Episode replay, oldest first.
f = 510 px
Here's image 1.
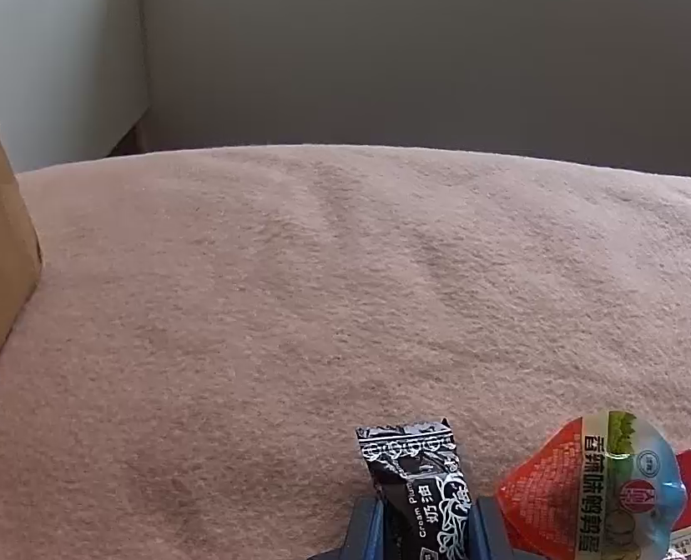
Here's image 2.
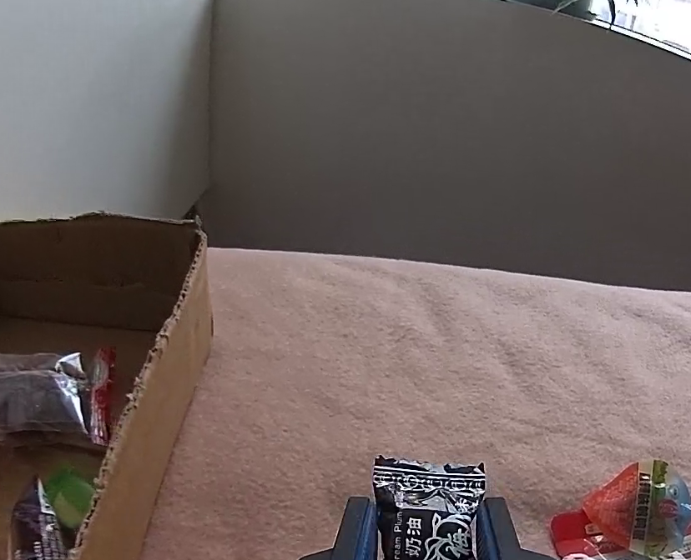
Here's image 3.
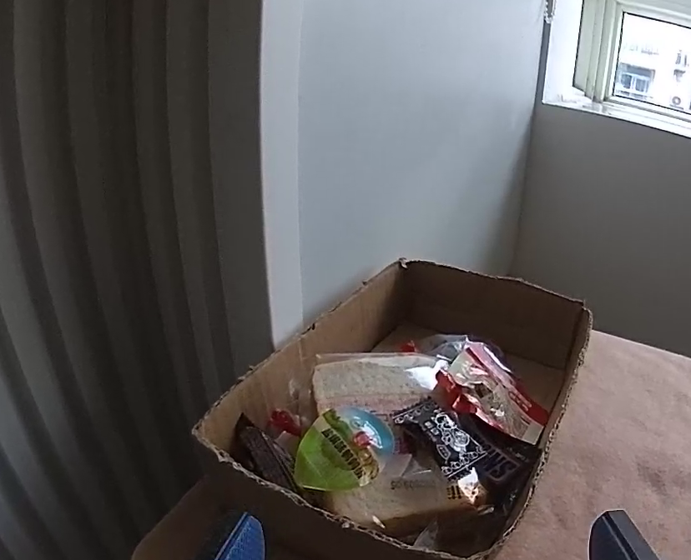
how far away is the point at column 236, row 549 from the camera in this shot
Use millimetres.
Approx. 93 millimetres
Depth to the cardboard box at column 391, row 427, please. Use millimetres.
Approx. 258 millimetres
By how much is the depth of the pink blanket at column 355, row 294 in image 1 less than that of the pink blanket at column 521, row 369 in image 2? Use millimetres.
80 millimetres
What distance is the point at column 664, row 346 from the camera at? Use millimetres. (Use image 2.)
Approx. 277 millimetres
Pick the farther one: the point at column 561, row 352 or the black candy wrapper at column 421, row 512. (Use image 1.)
The point at column 561, row 352
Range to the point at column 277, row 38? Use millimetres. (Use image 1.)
Approx. 590 millimetres
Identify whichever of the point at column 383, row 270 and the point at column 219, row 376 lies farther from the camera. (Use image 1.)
The point at column 383, row 270
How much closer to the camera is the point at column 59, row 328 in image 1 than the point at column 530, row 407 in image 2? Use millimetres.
67 millimetres
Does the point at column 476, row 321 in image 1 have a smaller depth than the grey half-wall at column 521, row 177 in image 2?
Yep
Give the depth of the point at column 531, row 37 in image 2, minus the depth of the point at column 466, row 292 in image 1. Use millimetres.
420 millimetres
